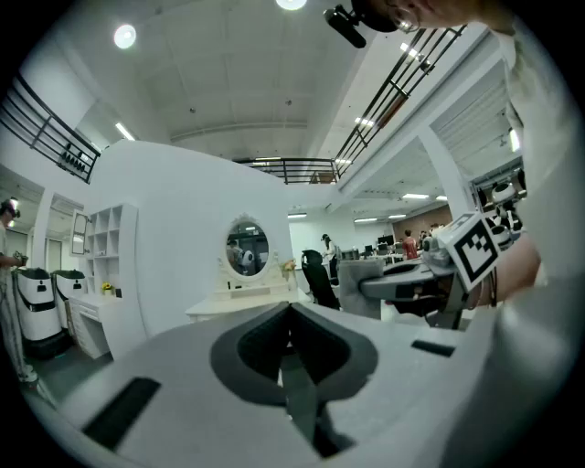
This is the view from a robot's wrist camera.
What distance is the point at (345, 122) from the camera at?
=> Looks like 3.61 m.
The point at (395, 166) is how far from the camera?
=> Its depth is about 2.18 m.
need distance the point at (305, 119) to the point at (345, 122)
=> I'd say 1.44 m.
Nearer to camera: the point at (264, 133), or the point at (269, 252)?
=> The point at (269, 252) is nearer the lens.
